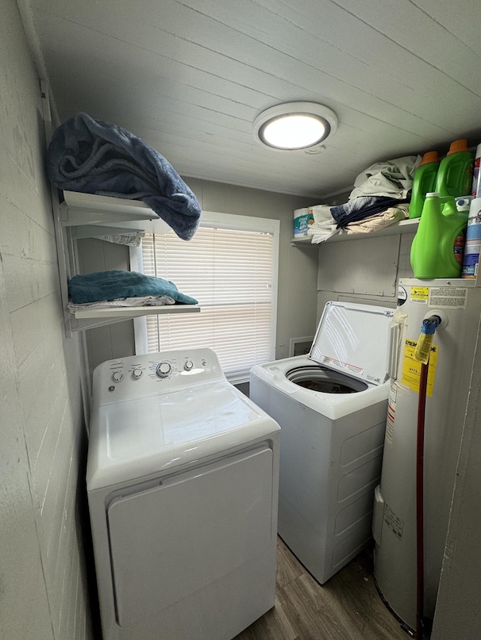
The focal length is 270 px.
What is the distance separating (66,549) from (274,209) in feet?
7.76

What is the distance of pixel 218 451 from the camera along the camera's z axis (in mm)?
1049

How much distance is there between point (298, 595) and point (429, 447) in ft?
3.66

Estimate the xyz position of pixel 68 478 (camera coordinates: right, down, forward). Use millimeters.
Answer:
(-549, 508, 866)

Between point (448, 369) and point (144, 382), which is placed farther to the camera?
point (144, 382)

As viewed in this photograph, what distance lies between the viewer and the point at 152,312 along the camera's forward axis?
112 cm

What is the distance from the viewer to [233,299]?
233 centimetres

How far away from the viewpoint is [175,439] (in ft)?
3.45

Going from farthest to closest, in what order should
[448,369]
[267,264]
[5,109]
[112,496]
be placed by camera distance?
1. [267,264]
2. [448,369]
3. [112,496]
4. [5,109]

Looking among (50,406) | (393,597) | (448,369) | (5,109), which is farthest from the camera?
(393,597)

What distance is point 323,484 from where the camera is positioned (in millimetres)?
1417

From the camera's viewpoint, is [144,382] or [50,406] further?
[144,382]

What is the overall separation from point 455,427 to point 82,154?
178cm

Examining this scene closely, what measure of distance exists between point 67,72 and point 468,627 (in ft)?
7.01

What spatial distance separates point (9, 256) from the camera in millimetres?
515

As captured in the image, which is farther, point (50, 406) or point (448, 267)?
point (448, 267)

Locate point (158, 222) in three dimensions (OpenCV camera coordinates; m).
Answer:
(-0.39, -0.47, 1.28)

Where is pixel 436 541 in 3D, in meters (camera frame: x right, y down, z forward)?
(0.91, 1.02, 1.22)

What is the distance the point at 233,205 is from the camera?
2138mm

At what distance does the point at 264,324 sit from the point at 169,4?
6.68 ft

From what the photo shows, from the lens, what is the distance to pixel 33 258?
696mm

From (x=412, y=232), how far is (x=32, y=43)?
2.11 metres

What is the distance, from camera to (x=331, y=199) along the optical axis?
2.43 m
